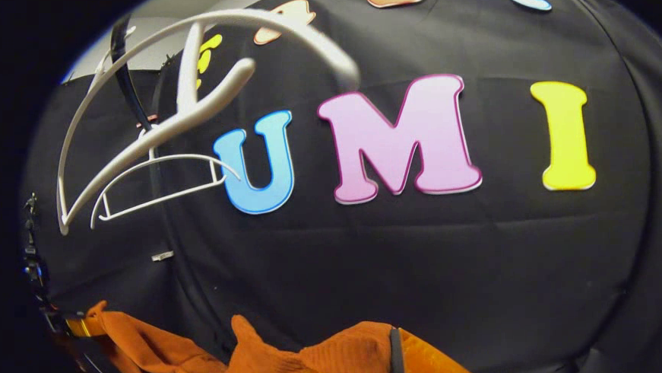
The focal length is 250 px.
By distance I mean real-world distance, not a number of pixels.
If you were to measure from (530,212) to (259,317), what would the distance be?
988mm

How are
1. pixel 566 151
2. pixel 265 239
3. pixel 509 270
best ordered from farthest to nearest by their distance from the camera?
pixel 265 239, pixel 509 270, pixel 566 151

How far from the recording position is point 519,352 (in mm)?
379

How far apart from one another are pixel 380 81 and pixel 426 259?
48.3 cm

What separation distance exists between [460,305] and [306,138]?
0.619 meters

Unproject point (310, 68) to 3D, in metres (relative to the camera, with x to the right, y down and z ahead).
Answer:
(-0.071, -0.358, 0.574)

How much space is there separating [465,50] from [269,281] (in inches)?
36.41

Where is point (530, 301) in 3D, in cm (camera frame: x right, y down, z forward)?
(48.5, 31.1, 37.7)

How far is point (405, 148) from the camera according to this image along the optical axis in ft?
1.617

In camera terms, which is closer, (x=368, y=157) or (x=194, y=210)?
(x=368, y=157)

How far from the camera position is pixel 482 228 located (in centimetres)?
43.4

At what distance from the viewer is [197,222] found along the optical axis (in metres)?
0.843

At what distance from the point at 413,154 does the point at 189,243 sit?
0.950 metres

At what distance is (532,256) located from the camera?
37.9 cm

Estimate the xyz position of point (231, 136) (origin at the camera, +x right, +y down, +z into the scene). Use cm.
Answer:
(-31.8, -18.4, 70.4)

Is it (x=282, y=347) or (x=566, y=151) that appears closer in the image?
(x=566, y=151)

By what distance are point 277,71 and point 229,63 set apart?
248mm

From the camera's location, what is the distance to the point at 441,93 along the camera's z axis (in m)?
0.442

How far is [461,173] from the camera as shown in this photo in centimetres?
44.4

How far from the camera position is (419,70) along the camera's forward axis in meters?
0.458

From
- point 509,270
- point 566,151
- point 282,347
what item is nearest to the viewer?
point 566,151

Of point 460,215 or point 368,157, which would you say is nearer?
point 460,215

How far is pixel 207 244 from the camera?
0.839 metres
